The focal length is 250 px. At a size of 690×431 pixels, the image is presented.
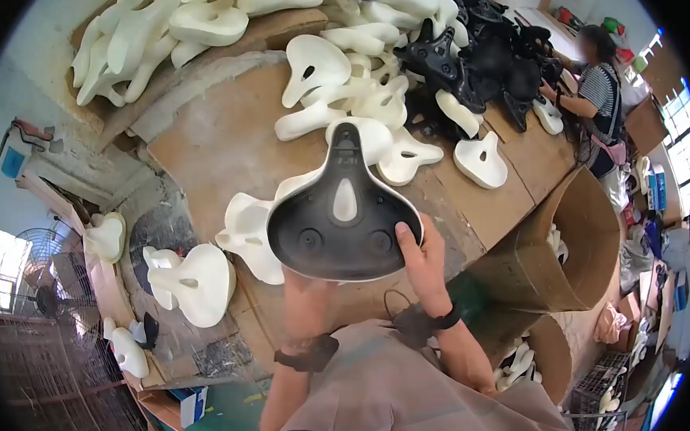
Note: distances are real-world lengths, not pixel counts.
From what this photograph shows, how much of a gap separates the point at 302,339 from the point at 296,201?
0.204m

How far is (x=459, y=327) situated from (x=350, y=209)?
10.15 inches

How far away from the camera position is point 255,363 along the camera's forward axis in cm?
66.5

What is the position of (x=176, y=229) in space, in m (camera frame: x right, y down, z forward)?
(-0.615, 0.047, 0.742)

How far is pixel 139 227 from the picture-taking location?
73.8 centimetres

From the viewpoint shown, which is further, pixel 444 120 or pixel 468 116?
pixel 444 120

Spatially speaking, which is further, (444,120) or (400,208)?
(444,120)

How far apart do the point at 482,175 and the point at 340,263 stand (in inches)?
27.76

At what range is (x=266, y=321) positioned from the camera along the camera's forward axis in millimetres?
683

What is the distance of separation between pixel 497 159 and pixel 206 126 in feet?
3.446

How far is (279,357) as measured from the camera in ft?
1.098

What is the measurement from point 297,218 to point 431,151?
63.5cm

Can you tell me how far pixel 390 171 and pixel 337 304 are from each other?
452 mm

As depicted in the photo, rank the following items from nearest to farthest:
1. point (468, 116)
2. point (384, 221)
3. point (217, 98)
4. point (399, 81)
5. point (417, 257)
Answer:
point (417, 257) → point (384, 221) → point (217, 98) → point (468, 116) → point (399, 81)

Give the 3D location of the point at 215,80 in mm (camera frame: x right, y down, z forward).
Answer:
(-388, -418, 590)

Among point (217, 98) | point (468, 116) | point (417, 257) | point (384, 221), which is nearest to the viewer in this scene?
point (417, 257)

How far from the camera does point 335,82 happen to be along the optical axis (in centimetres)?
70.6

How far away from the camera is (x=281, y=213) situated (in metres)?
0.344

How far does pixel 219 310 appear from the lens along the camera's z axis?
55.3cm

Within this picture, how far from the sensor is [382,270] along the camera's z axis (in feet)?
1.145

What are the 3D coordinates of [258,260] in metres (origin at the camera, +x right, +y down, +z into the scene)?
(-0.229, 0.120, 0.618)

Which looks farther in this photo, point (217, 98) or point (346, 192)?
point (217, 98)

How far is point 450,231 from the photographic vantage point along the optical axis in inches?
30.26
